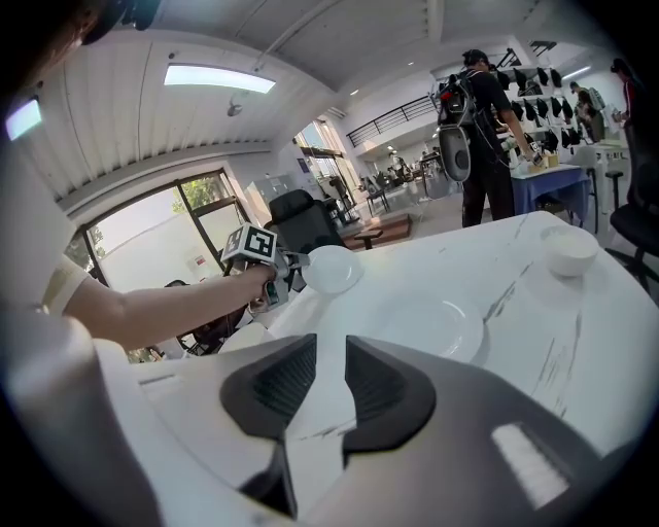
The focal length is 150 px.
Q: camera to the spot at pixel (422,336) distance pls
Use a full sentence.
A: The range from the camera to the spot at pixel (422,336) is 17.0 cm.
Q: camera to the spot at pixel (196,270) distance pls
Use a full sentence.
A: The range from the camera to the spot at pixel (196,270) is 167.6 cm.
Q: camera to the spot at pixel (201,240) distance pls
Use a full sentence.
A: The range from the camera to the spot at pixel (201,240) is 214.0 cm.
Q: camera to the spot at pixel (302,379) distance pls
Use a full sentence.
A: The range from the camera to the spot at pixel (302,379) is 8.1 cm.
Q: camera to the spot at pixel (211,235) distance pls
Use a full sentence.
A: The range from the camera to the spot at pixel (211,235) is 230.3 cm.
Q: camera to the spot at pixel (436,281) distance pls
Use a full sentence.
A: The range from the camera to the spot at pixel (436,281) is 24.2 cm.
